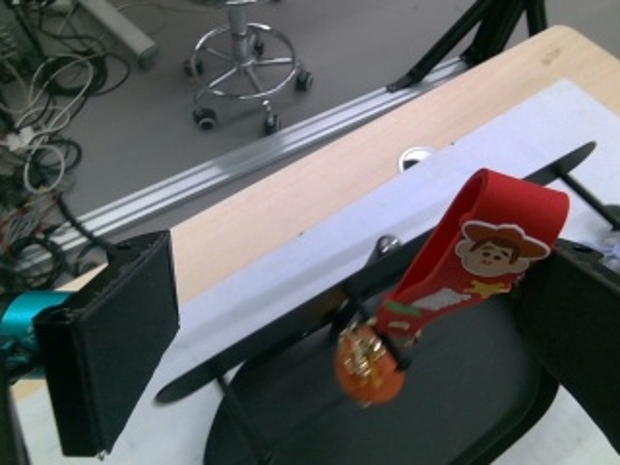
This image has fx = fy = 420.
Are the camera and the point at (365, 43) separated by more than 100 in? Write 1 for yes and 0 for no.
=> 0
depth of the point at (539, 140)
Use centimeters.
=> I'd say 48 cm.
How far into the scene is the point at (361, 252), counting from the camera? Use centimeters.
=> It's about 40 cm away.
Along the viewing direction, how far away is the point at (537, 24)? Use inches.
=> Depth: 50 in.
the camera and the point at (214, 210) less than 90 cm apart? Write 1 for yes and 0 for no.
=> 1
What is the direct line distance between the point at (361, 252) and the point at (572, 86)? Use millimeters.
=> Close to 360 mm.
